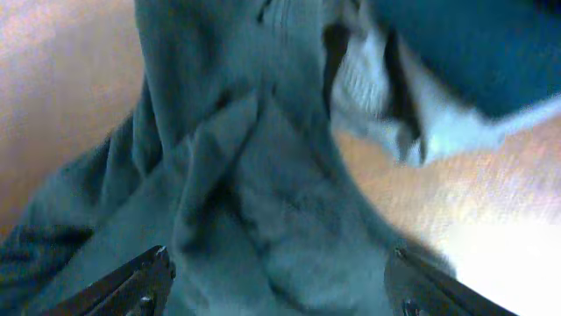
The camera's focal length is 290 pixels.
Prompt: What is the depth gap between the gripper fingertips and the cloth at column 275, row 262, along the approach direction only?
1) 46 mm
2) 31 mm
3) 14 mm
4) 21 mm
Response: 1) 46 mm

